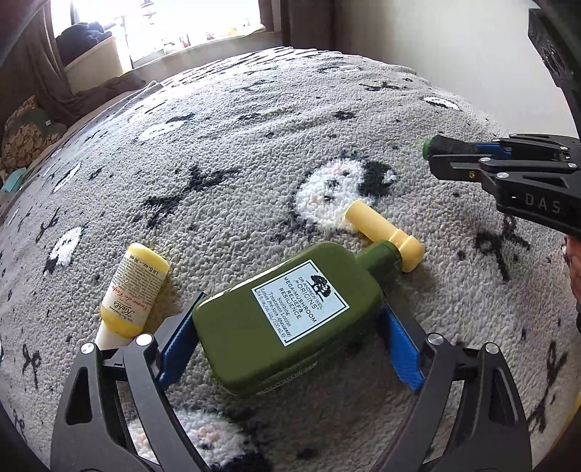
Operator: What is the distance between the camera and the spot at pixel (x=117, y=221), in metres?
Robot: ~0.162 metres
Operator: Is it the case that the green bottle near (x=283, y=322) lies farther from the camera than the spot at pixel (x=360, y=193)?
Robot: Nope
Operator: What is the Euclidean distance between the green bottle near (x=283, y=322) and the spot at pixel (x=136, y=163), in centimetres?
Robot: ~26.9 centimetres
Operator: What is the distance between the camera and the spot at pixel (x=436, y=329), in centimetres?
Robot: ~9.6 centimetres
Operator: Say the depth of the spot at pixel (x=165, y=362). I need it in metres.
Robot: ~0.062 metres
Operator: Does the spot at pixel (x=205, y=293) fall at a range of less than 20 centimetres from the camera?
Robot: Yep
